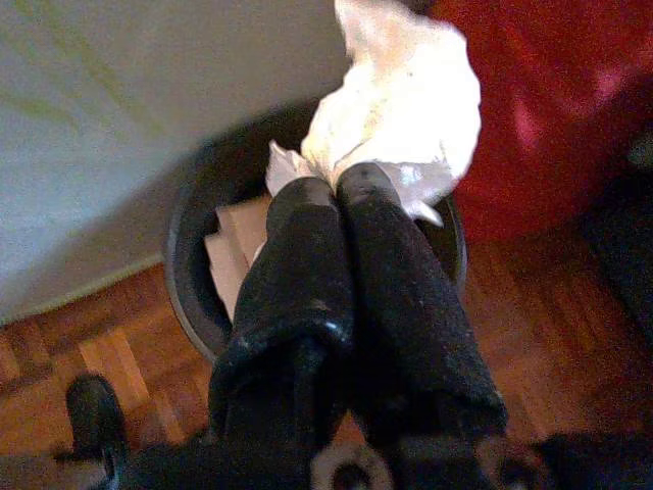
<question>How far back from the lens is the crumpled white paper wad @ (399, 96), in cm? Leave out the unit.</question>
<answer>11.3</answer>
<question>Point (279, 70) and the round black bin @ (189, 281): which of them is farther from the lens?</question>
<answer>round black bin @ (189, 281)</answer>
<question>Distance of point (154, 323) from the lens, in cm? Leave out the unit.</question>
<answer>65.7</answer>
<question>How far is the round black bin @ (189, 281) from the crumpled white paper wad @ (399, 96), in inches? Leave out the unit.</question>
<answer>13.4</answer>
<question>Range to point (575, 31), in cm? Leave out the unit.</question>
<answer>22.9</answer>
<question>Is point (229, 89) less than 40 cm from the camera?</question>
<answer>yes</answer>
